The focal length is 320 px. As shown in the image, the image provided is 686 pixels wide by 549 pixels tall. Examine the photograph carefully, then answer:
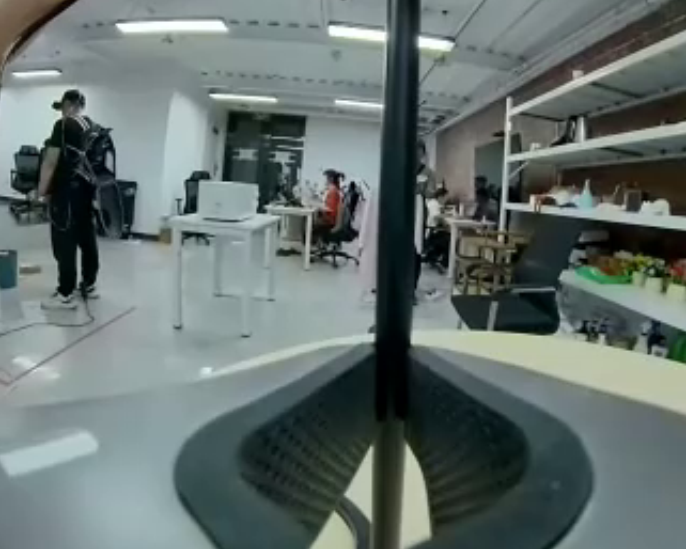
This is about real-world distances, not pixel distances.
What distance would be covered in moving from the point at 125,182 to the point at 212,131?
162.4cm

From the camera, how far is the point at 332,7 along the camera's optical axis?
2481 millimetres

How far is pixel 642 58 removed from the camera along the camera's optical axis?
0.918 metres

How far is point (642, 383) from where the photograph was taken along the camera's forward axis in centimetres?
42.8

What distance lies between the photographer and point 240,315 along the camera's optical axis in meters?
2.684

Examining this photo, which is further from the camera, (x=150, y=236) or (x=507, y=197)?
(x=150, y=236)

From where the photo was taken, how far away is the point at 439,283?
143.08 inches

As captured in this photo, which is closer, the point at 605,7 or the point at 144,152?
the point at 605,7

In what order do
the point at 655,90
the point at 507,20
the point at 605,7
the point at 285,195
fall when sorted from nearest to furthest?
the point at 655,90
the point at 605,7
the point at 507,20
the point at 285,195

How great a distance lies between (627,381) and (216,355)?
2.092 metres

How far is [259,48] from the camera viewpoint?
346.1 cm

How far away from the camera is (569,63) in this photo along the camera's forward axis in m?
2.158

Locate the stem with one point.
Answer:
(396,144)

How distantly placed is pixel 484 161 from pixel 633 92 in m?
2.353

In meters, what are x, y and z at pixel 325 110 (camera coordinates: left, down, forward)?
(0.297, -2.349, 4.271)

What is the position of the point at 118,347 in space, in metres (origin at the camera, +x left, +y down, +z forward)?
(1.469, 0.531, 2.006)

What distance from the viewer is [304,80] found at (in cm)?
429.1

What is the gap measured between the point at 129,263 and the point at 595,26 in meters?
5.362
